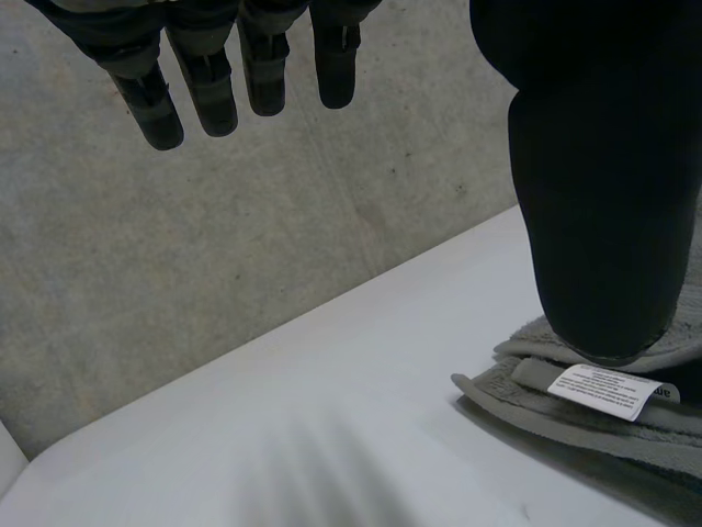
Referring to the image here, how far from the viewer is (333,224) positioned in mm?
710

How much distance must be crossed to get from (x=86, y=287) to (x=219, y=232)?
0.198m

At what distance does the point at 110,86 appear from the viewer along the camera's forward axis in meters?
0.587

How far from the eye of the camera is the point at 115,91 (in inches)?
23.22

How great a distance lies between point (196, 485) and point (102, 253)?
1.294ft

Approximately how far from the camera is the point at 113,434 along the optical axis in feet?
1.744

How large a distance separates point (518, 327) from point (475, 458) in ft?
0.514

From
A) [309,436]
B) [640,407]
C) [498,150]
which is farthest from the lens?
[498,150]

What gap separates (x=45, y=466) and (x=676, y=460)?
2.118 ft

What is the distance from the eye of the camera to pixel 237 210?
657mm

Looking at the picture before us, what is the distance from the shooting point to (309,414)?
382 millimetres

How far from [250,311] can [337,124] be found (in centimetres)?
33.0

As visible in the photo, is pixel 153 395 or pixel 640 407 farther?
pixel 153 395

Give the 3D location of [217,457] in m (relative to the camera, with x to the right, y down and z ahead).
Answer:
(-0.118, 0.167, 0.377)

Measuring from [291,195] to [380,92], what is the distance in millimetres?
230

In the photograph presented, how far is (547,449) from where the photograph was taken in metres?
0.237

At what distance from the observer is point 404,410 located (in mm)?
330

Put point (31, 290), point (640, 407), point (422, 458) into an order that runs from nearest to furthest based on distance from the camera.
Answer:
1. point (640, 407)
2. point (422, 458)
3. point (31, 290)

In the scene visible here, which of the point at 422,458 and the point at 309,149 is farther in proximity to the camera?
the point at 309,149

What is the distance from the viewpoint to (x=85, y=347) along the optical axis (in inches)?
23.88

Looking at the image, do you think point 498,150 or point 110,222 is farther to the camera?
point 498,150

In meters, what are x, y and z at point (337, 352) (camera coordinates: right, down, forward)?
(-0.017, 0.097, 0.489)

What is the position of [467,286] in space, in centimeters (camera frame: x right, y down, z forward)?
(14.1, 2.3, 52.4)
